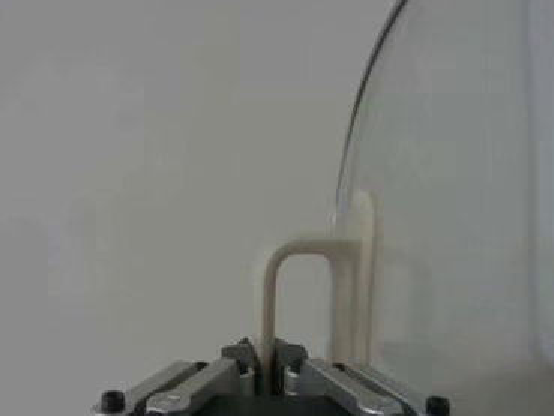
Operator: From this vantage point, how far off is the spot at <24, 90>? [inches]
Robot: It's about 22.4 in away.
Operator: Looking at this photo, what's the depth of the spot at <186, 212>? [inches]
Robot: That's 23.4 in.
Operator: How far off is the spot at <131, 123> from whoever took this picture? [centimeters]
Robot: The camera is 58.4 cm from the spot at <131, 123>.
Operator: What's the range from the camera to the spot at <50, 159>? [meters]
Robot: Its depth is about 0.583 m.
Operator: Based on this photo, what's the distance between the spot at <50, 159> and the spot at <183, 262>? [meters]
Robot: Straight line: 0.204 m.
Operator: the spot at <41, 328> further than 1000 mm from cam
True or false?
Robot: false
